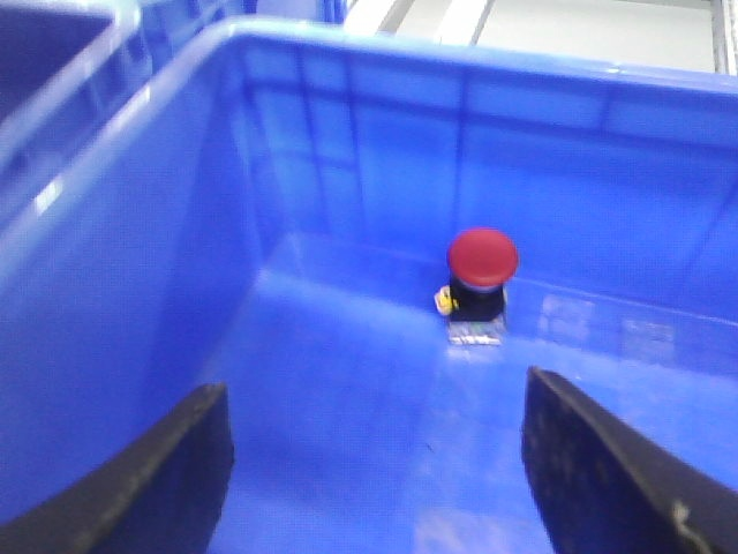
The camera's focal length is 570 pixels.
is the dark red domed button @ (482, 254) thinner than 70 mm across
yes
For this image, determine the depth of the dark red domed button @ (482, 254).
12.3 in
